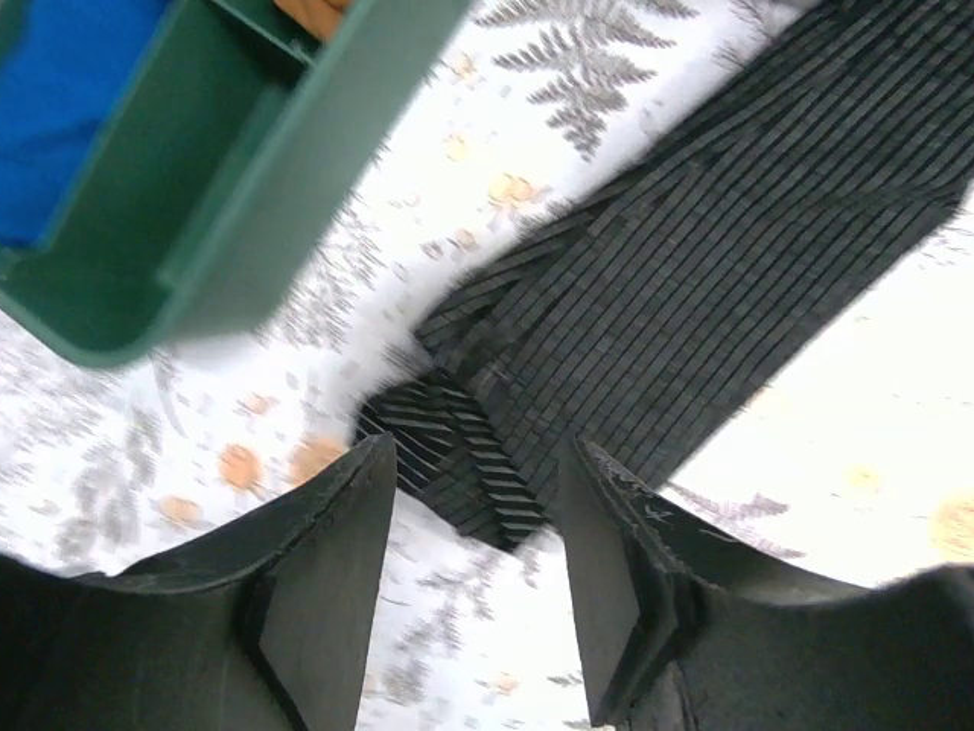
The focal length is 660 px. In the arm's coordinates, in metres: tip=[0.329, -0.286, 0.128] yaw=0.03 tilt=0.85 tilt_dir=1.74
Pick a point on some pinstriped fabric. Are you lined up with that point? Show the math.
Pinstriped fabric: at (617, 334)
Spot straight below the gripper: (516, 412)
Error right in the image ≈ 0.038 m
Error up in the image ≈ 0.030 m
Image right, in the arm's axes = (cos(yaw), sin(yaw)) = (cos(0.03), sin(0.03)) = (1.000, 0.030)
Image up, in the arm's axes = (-sin(yaw), cos(yaw)) = (-0.030, 1.000)
Move = error right × image right + error up × image up = 0.038 × (1.000, 0.030) + 0.030 × (-0.030, 1.000) = (0.037, 0.031) m
New position = tip + move = (0.329, -0.286) + (0.037, 0.031) = (0.366, -0.255) m
Distance to move = √(0.037² + 0.031²) = 0.048 m
Lined up (within 0.02 m)? 0.048 ≥ 0.02, so no
